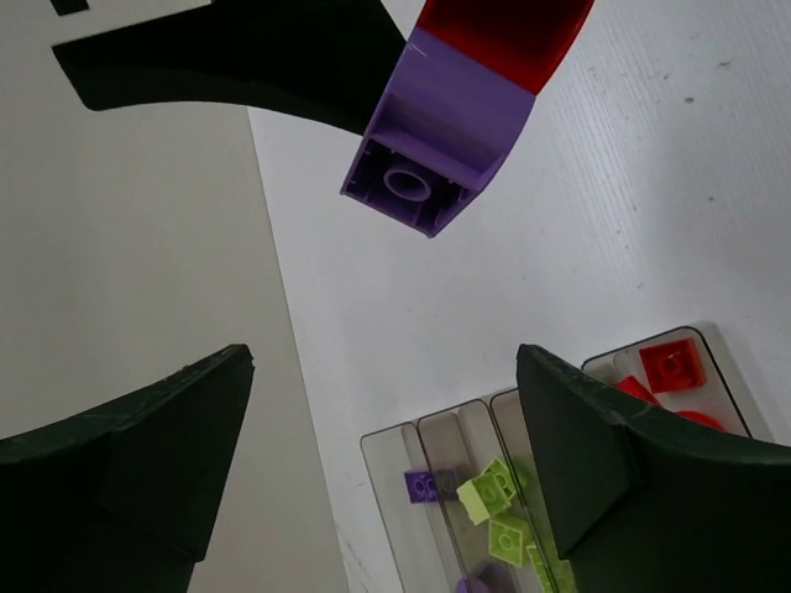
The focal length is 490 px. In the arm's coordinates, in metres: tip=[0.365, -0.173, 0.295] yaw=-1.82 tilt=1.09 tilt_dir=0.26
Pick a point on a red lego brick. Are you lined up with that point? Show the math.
Red lego brick: pixel (520, 37)
Spot straight below the gripper: (650, 323)
Gap right in the picture ~ 0.055 m, after correcting for the viewing angle (in raw pixels, the point is left of the landing spot)
Gap up in the picture ~ 0.074 m
Picture right, in the arm's axes = (cos(yaw), sin(yaw)) = (cos(-1.82), sin(-1.82)) = (-0.247, -0.969)
Picture up, in the arm's axes = (-sin(yaw), cos(yaw)) = (0.969, -0.247)
Move = gap right * picture right + gap up * picture up = 0.055 * (-0.247, -0.969) + 0.074 * (0.969, -0.247) = (0.058, -0.072) m
Target = tip + move = (0.365, -0.173) + (0.058, -0.072) = (0.423, -0.245) m
Length of the move = sqrt(0.058**2 + (-0.072)**2) = 0.092 m
Lined up (within 0.02 m)? 0.092 >= 0.02, so no
